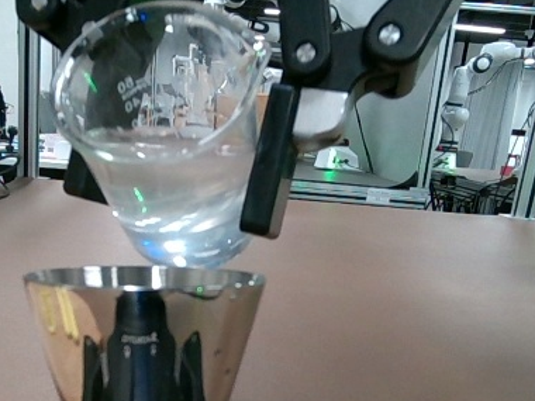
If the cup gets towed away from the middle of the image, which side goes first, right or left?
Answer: left
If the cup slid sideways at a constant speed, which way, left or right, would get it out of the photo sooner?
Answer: left
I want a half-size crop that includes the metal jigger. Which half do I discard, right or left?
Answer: right
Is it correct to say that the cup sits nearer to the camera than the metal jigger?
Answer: no
